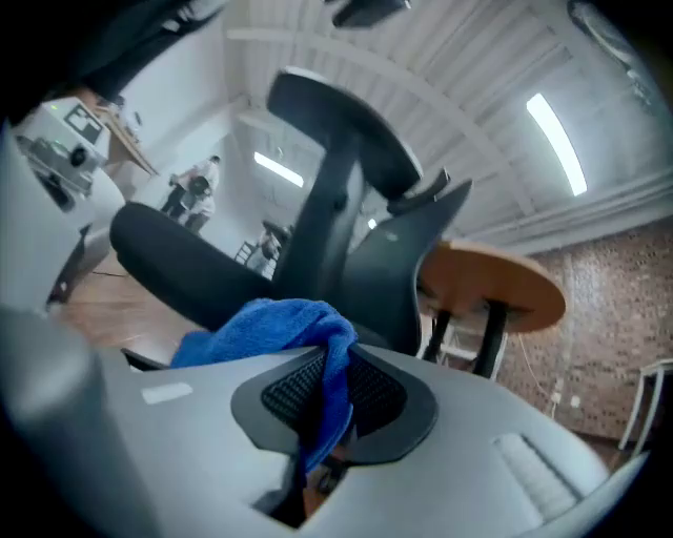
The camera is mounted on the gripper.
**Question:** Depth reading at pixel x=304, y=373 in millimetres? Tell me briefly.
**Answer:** Maybe 79 mm.

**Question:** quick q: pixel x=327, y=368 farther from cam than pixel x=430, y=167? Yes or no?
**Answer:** no

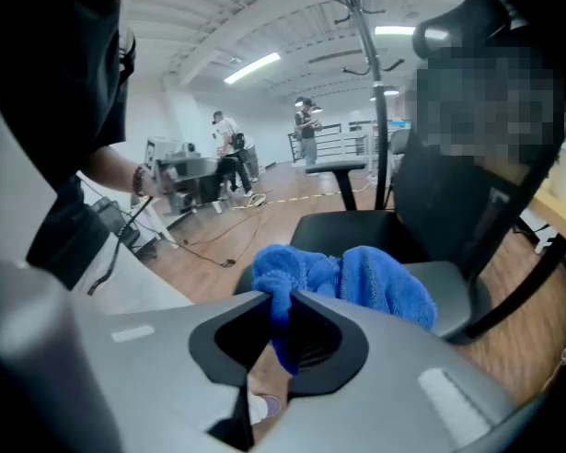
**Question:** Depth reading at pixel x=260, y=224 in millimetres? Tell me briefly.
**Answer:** Maybe 1597 mm.

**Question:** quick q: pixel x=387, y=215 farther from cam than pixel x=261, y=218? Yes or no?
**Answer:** no

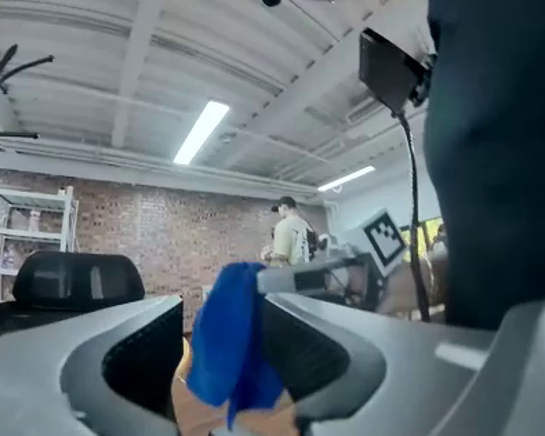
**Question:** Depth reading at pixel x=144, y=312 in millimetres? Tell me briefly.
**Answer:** Maybe 67 mm.

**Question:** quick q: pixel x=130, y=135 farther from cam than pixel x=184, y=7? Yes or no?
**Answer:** yes

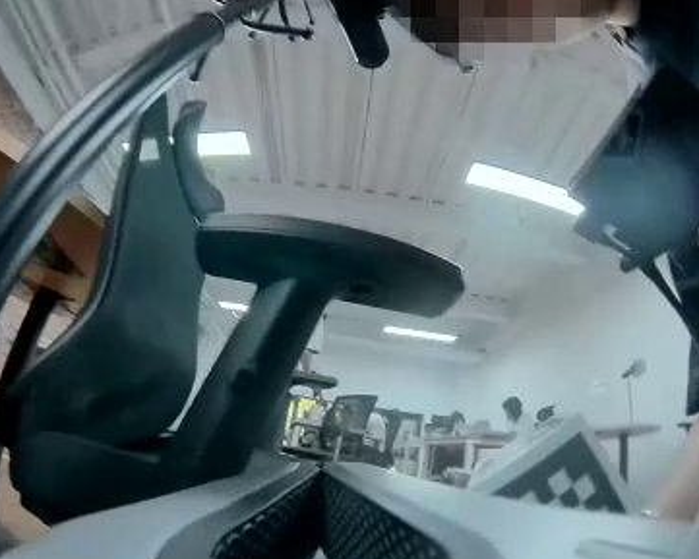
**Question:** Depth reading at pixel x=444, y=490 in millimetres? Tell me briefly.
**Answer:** Maybe 78 mm.

